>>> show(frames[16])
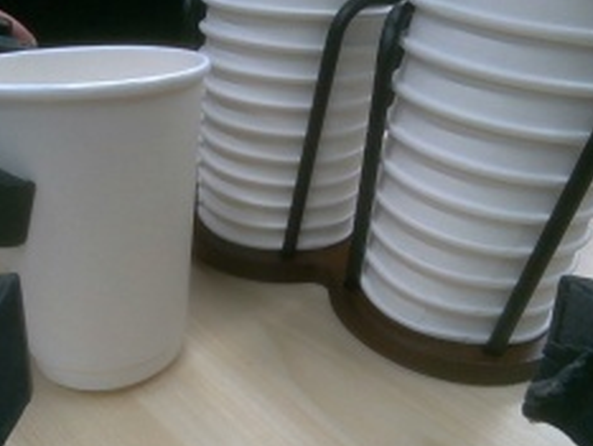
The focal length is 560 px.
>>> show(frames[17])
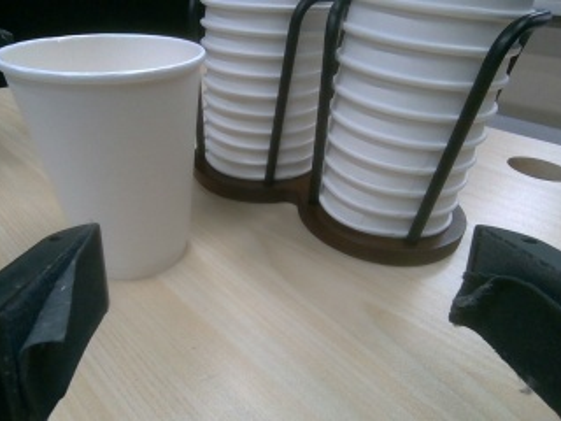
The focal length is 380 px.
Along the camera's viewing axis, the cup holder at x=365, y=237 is 0.221 metres out.
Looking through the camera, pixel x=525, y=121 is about 1.460 metres away.
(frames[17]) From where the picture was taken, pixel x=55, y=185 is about 0.166 metres away.
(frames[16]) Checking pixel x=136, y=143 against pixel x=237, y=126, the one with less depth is pixel x=136, y=143.
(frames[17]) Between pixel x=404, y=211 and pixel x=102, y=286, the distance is 0.169 metres.
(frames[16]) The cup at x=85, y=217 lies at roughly 0.159 metres from the camera.
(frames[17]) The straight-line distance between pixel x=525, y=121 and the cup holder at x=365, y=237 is 1.531 metres.
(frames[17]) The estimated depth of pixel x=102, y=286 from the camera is 0.079 metres.
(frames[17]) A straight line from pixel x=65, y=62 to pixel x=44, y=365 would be 0.171 metres long.
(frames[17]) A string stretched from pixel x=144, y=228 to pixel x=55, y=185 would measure 0.045 metres.
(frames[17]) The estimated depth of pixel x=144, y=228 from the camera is 0.178 metres.
